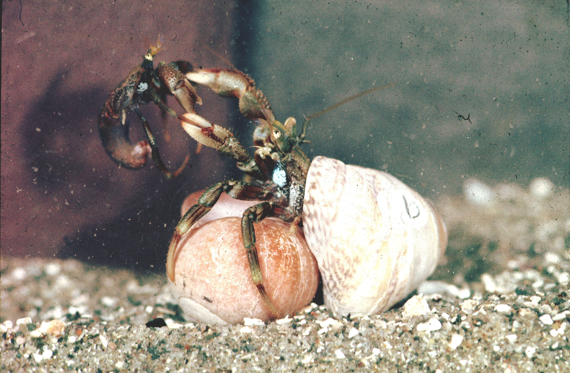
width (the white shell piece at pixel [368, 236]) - 0.8in
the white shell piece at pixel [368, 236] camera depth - 1.7in
